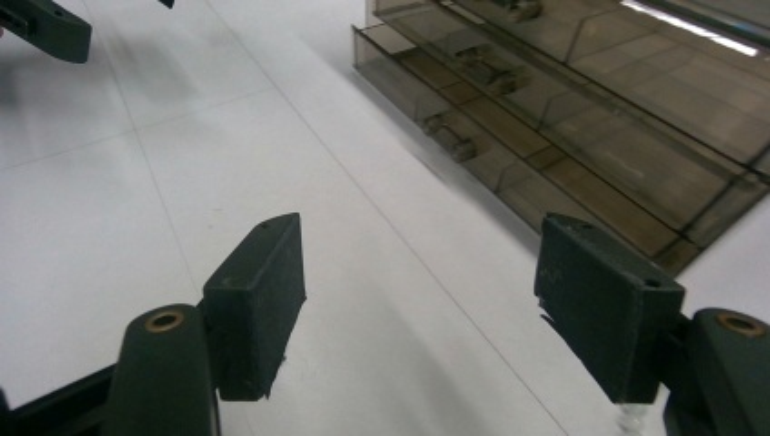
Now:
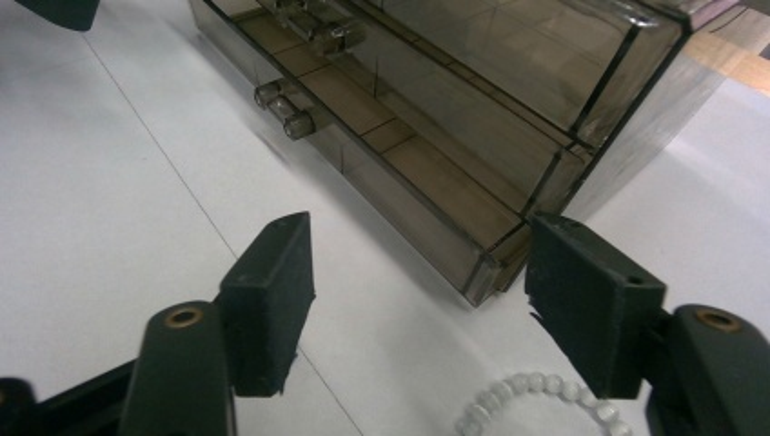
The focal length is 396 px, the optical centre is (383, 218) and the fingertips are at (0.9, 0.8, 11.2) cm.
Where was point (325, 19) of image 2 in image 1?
[497, 66]
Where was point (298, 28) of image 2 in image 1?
[477, 74]
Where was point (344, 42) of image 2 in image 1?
[515, 84]
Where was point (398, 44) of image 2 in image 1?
[573, 88]
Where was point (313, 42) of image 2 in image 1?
[490, 85]
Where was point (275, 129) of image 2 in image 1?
[430, 153]
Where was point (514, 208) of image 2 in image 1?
[671, 224]
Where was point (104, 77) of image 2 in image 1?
[284, 104]
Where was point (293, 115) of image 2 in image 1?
[459, 142]
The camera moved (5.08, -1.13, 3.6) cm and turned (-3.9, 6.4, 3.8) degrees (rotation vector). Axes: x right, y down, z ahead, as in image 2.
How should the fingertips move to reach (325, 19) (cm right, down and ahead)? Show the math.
Same point in image 1: (497, 66)
Lens distortion: small
Without the rotation = (497, 66) rotated by (3.9, -6.4, -3.8) degrees = (442, 32)
Parallax in x = 442 - 325 = 117 px
Pixels from centre = 442 - 383 = 59 px
Depth = (focal length · move right - pixels from centre · move ahead) / parallax = (396 · 5.08 - 59 · 3.6) / 117 = (2011.68 - 212.4) / 117 = 1799.28 / 117 = 15.4 cm
Right of the camera = (x - centre x) · depth / focal length = (325 - 383) · 15.4 / 396 = -2.3 cm
Down from the camera = (y - centre y) · depth / focal length = (19 - 218) · 15.4 / 396 = -7.7 cm
From the fingertips = (right, down, depth) - fingertips = (-2.3, -7.7, 15.4) - (0.9, 0.8, 11.2) = (-3.2, -8.5, 4.2) cm
Between the fingers? no
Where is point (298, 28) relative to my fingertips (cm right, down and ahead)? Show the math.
Same point in image 1: (477, 74)
Lens distortion: small
Without the rotation = (477, 74) rotated by (3.9, -6.4, -3.8) degrees = (423, 41)
Parallax in x = 423 - 298 = 125 px
Pixels from centre = 423 - 383 = 40 px
Depth = (focal length · move right - pixels from centre · move ahead) / parallax = (396 · 5.08 - 40 · 3.6) / 125 = (2011.68 - 144) / 125 = 1867.68 / 125 = 14.9 cm
Right of the camera = (x - centre x) · depth / focal length = (298 - 383) · 14.9 / 396 = -3.2 cm
Down from the camera = (y - centre y) · depth / focal length = (28 - 218) · 14.9 / 396 = -7.1 cm
From the fingertips = (right, down, depth) - fingertips = (-3.2, -7.1, 14.9) - (0.9, 0.8, 11.2) = (-4.1, -7.9, 3.7) cm
Between the fingers? no
